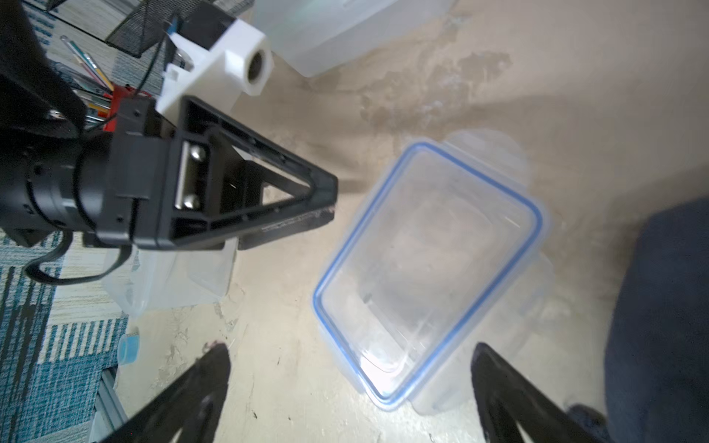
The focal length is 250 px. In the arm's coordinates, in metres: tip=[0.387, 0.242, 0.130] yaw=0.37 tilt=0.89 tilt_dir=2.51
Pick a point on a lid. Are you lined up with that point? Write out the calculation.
Lid: at (444, 234)
Where the gripper would land if lowered vertically: (436, 326)
Error right in the picture ≈ 0.012 m
Error up in the picture ≈ 0.063 m
Picture right, in the arm's axes = (cos(yaw), sin(yaw)) = (cos(0.37), sin(0.37)) = (0.932, 0.362)
Picture up, in the arm's axes = (-sin(yaw), cos(yaw)) = (-0.362, 0.932)
Move = error right × picture right + error up × picture up = 0.012 × (0.932, 0.362) + 0.063 × (-0.362, 0.932) = (-0.012, 0.063) m
Target = tip + move = (0.387, 0.242) + (-0.012, 0.063) = (0.375, 0.305) m
Distance to move = √((-0.012)² + 0.063²) = 0.064 m
Lined up (within 0.02 m)? 0.064 ≥ 0.02, so no
